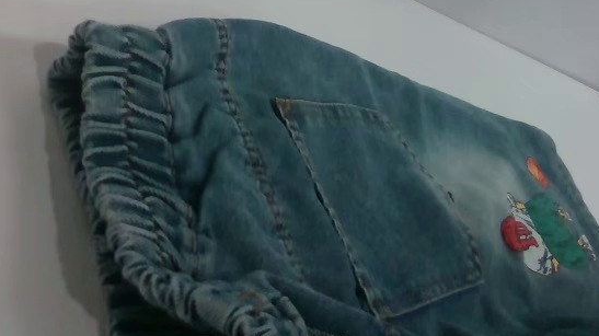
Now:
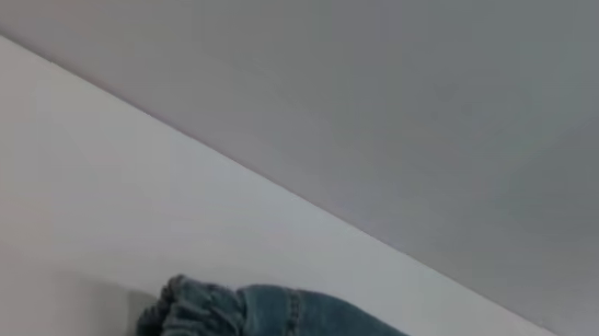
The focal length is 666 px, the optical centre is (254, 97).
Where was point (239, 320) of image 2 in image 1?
[164, 58]
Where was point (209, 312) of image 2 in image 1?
[129, 55]
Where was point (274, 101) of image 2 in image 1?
out of view
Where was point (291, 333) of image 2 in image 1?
[223, 64]
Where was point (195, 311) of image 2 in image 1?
[114, 56]
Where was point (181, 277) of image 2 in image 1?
[88, 23]
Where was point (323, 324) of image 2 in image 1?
[255, 51]
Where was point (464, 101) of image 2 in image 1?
out of view
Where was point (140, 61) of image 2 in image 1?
out of view
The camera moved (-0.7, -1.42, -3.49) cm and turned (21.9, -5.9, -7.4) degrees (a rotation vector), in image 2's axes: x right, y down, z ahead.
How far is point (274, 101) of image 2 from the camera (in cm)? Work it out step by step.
Match in image 1: out of view, so can't triangulate
Depth by eye: about 43.8 cm
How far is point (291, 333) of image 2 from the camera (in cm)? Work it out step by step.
Match in image 1: (223, 64)
Lens distortion: small
With the camera's turn undone = (223, 64) rotated by (-21.9, 5.9, 7.4) degrees = (280, 327)
Disparity in x = 280 - 291 = -11 px
Pixels from centre = 280 - 254 = 26 px
Depth = (focal length * move right - pixels from centre * move ahead) / disparity = (666 * (-0.7) - 26 * (-3.49)) / (-11) = (-466.2 - (-90.74)) / (-11) = -375.46 / (-11) = 34.1 cm
